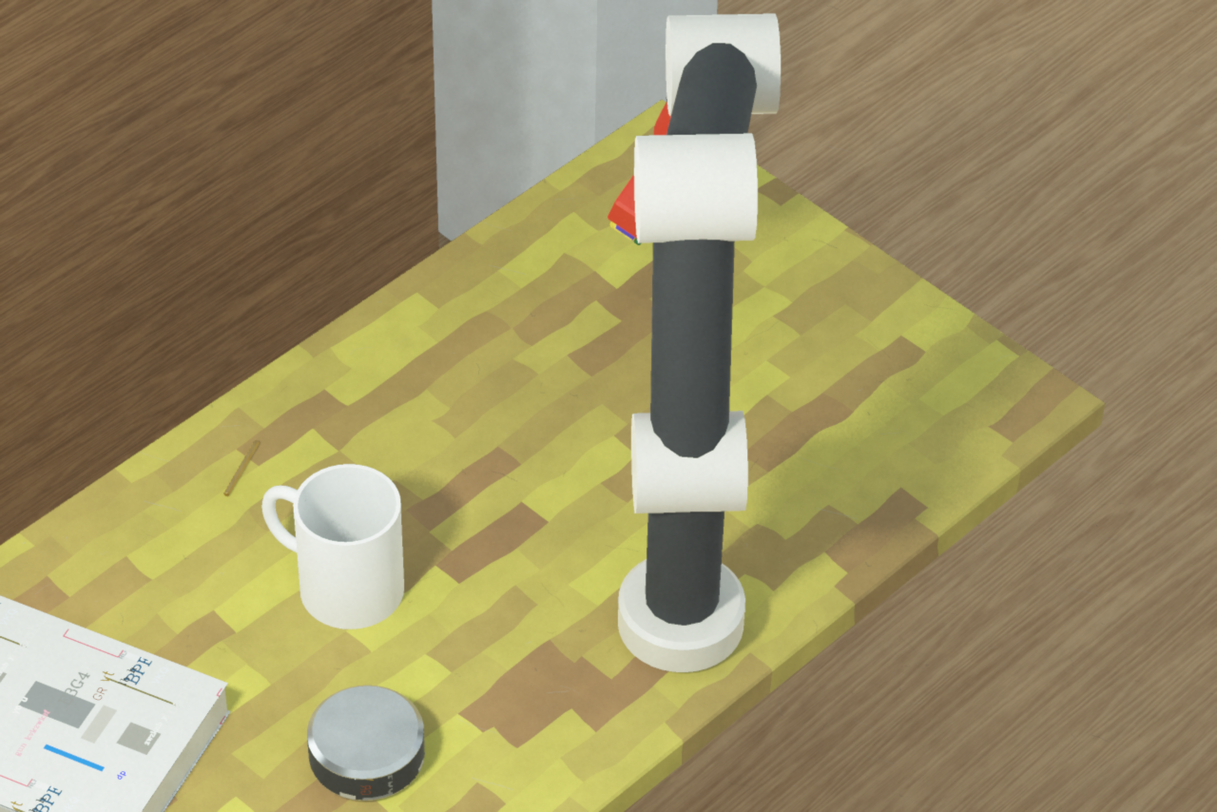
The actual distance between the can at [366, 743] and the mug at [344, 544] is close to 0.5 feet.
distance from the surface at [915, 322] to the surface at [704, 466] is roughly 1.5 feet
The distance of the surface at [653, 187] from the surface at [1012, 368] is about 1.9 feet.
